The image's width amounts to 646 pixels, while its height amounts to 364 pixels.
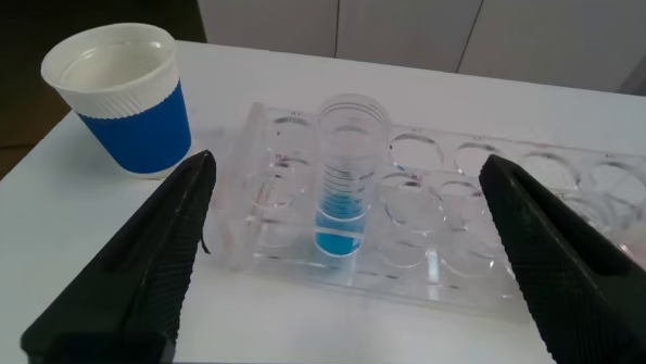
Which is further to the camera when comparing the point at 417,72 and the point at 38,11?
the point at 38,11

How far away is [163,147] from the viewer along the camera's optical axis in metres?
0.24

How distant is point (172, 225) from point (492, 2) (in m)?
1.10

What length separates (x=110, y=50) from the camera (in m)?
0.23

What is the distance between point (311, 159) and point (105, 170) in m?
0.18

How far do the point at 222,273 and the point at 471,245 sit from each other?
0.15 m

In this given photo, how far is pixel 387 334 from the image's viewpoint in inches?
7.94

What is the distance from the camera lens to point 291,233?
0.743 feet

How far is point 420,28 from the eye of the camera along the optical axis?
1.05 m

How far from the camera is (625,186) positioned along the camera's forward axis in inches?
10.64

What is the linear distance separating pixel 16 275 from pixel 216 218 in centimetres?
12.6

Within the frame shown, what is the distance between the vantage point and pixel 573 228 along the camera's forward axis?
3.40 inches

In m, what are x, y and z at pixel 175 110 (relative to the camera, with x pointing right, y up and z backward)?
(-0.103, 0.050, -0.240)

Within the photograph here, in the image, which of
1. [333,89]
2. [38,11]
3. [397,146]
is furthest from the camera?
[38,11]

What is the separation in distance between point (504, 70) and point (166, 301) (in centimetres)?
112.4

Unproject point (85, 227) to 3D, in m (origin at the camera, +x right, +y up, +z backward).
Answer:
(-0.165, -0.032, -0.238)

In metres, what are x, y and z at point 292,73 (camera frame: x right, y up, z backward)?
(-0.031, 0.112, -0.359)

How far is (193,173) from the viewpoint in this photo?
0.10 metres

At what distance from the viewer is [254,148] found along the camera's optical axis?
0.20m

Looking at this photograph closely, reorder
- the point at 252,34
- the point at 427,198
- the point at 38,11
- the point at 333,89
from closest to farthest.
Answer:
the point at 427,198, the point at 333,89, the point at 252,34, the point at 38,11

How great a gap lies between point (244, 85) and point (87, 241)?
194 millimetres

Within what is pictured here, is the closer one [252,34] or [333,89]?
[333,89]

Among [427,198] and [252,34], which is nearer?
[427,198]
